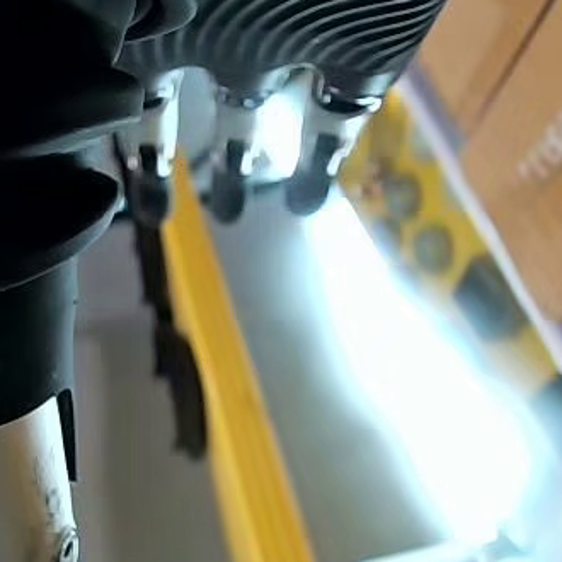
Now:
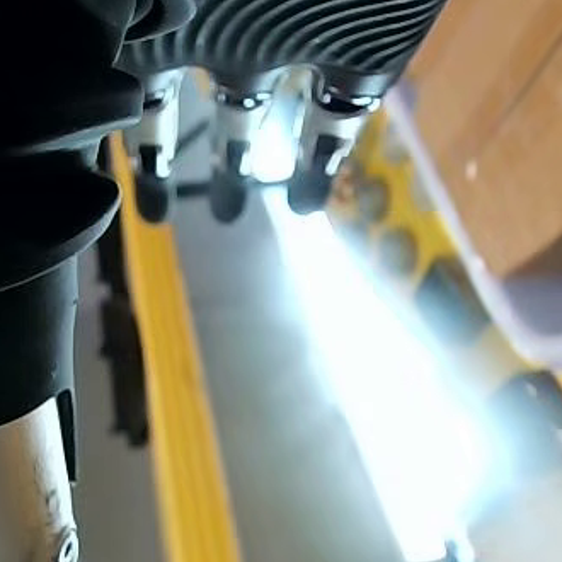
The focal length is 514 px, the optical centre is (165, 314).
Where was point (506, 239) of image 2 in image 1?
[559, 284]
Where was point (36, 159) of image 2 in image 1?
on the gripper
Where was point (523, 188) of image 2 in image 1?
out of view
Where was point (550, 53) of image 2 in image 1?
out of view
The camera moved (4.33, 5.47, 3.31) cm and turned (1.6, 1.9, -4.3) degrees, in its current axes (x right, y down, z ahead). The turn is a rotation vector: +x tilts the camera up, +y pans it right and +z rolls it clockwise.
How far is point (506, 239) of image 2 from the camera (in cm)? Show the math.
Same point in image 1: (559, 284)
Lens distortion: small
Corrected for the turn = (559, 284) rotated by (-1.6, -1.9, 4.3) degrees = (533, 327)
Shift in y = 327 - 239 = 88 px
Pixels from centre = 327 - 314 = 13 px
Depth = (focal length * move down - pixels from centre * move ahead) / shift = (514 * 5.47 - 13 * 3.31) / 88 = (2811.58 - 43.03) / 88 = 2768.55 / 88 = 31.5 cm
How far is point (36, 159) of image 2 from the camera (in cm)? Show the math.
Same point in image 1: it moves with the camera, so can't triangulate
Depth ~ 5.6 cm
